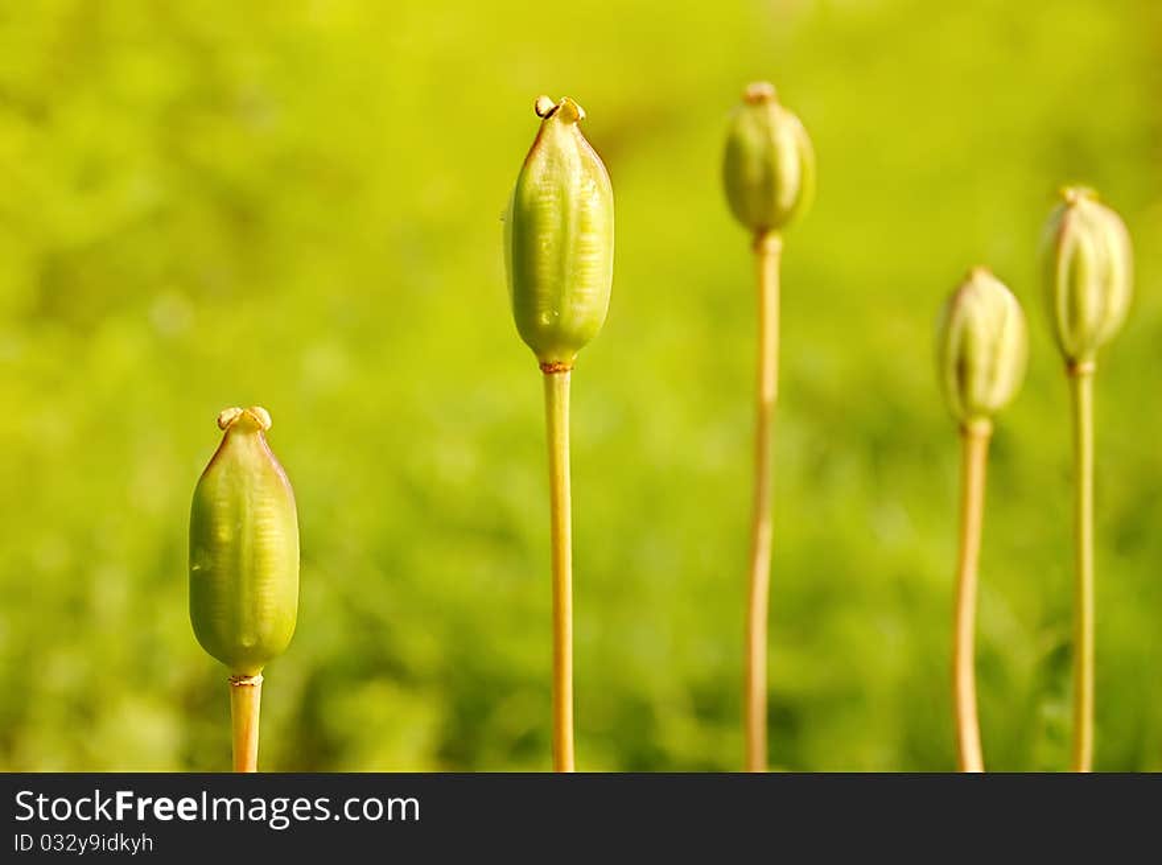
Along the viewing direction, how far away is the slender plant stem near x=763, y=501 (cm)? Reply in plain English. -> The depth is 40.6 centimetres.
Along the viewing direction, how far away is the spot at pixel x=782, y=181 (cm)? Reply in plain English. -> The depth is 39.1 centimetres.
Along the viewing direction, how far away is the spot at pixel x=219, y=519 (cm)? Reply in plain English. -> The depth is 28.6 centimetres.
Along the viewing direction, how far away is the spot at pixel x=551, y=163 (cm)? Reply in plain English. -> The depth is 29.0 centimetres.
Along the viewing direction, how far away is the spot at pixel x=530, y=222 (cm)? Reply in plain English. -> The depth is 29.0 centimetres.
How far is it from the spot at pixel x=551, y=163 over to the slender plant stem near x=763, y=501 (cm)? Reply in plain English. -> I'd say 13.4 centimetres.
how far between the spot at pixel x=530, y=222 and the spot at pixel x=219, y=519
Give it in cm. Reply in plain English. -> roughly 6.2 centimetres
